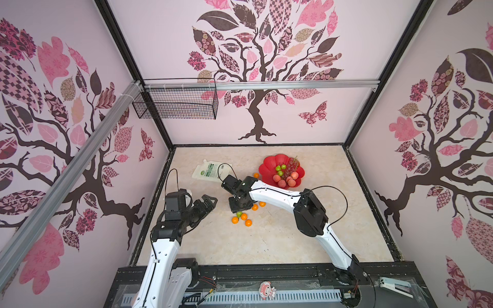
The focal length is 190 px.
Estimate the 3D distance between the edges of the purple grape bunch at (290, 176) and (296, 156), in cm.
12.5
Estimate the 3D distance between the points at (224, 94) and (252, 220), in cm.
67.4
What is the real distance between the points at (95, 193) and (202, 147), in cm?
65.6
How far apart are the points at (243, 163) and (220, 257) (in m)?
0.530
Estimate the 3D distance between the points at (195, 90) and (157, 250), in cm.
73.6
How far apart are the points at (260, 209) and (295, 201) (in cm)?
41.0
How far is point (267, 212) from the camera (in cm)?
93.8
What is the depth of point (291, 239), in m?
0.860
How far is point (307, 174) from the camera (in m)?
1.085
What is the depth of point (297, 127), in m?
1.192
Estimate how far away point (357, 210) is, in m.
0.948
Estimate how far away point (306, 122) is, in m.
1.172
